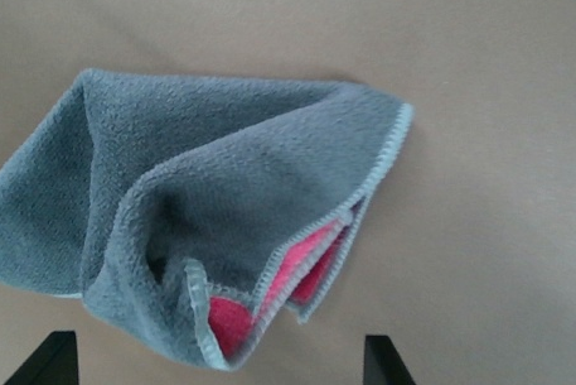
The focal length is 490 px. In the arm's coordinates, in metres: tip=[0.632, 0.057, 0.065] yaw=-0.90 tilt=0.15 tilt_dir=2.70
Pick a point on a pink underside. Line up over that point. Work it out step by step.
Pink underside: pixel (231, 318)
Going straight down, the gripper lands at: (243, 292)
Error right in the picture ≈ -0.004 m
Error up in the picture ≈ -0.010 m
Picture right, in the arm's axes = (cos(yaw), sin(yaw)) = (cos(-0.90), sin(-0.90)) = (0.622, -0.783)
Picture up, in the arm's axes = (-sin(yaw), cos(yaw)) = (0.783, 0.622)
Move = error right × picture right + error up × picture up = -0.004 × (0.622, -0.783) + (-0.010) × (0.783, 0.622) = (-0.010, -0.003) m
Goal = tip + move = (0.632, 0.057) + (-0.010, -0.003) = (0.622, 0.054) m
Distance to move = √((-0.010)² + (-0.003)²) = 0.010 m
Lined up to begin with (within 0.02 m)? 0.010 < 0.02, so yes
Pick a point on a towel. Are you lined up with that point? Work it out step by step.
Towel: pixel (192, 205)
Going straight down, the gripper lands at: (243, 292)
Error right in the picture ≈ -0.014 m
Error up in the picture ≈ 0.044 m
Picture right, in the arm's axes = (cos(yaw), sin(yaw)) = (cos(-0.90), sin(-0.90)) = (0.622, -0.783)
Picture up, in the arm's axes = (-sin(yaw), cos(yaw)) = (0.783, 0.622)
Move = error right × picture right + error up × picture up = -0.014 × (0.622, -0.783) + 0.044 × (0.783, 0.622) = (0.026, 0.038) m
Goal = tip + move = (0.632, 0.057) + (0.026, 0.038) = (0.658, 0.095) m
Distance to move = √(0.026² + 0.038²) = 0.046 m
Lined up (within 0.02 m)? 0.046 ≥ 0.02, so no
